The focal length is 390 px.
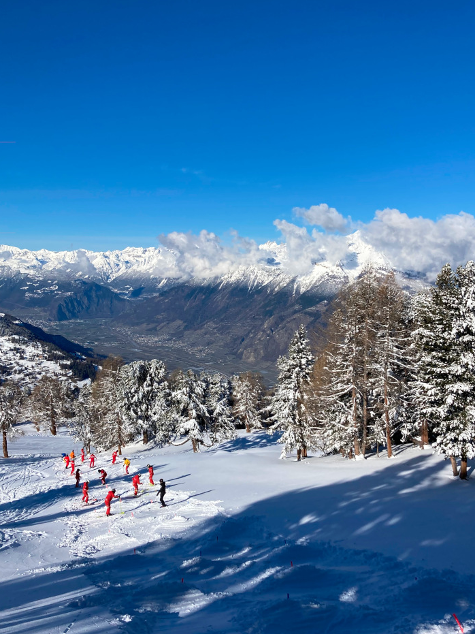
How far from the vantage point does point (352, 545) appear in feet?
46.8

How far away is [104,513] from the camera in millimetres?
20251

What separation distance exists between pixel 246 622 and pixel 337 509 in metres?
9.50

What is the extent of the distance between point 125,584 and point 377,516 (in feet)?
35.1

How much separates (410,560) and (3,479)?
2905cm

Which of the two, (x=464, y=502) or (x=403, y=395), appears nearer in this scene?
(x=464, y=502)

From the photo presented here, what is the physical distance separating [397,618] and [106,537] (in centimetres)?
1240

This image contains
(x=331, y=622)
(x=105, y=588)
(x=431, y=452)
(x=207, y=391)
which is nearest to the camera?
(x=331, y=622)

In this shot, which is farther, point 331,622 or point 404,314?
point 404,314

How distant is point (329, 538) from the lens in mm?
15137

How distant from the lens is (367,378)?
28284mm

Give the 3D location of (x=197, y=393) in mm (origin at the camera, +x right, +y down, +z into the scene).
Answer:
(-4357, 8356, 41779)

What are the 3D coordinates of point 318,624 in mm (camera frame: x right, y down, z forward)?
(2053, 7820, 9663)

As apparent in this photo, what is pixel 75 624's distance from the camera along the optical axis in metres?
9.80

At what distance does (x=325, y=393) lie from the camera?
104ft

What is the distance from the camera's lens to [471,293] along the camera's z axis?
19.9 metres

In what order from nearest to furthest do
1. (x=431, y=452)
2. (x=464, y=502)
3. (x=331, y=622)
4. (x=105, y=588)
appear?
(x=331, y=622)
(x=105, y=588)
(x=464, y=502)
(x=431, y=452)

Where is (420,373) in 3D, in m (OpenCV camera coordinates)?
(10.45, 3.27, 21.86)

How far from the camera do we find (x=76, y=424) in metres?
53.4

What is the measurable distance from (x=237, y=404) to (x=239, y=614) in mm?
48945

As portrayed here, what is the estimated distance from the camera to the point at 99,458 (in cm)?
4089

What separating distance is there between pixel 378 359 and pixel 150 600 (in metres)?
20.6
